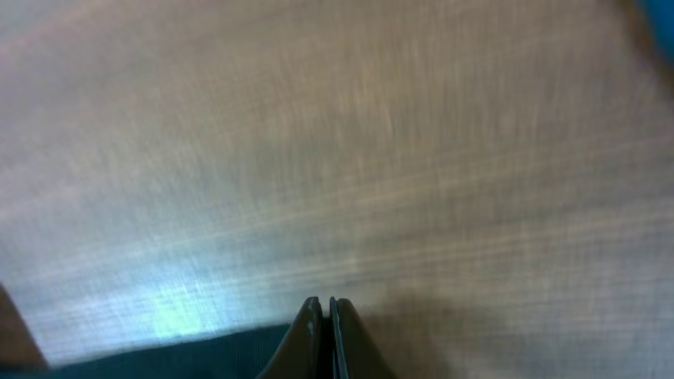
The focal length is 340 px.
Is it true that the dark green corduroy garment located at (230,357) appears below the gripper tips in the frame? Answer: Yes
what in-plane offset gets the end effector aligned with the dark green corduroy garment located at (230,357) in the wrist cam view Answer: 38 mm left, 37 mm down
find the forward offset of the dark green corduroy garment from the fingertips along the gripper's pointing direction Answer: Approx. 16 mm
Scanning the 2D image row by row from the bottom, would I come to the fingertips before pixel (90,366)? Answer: No
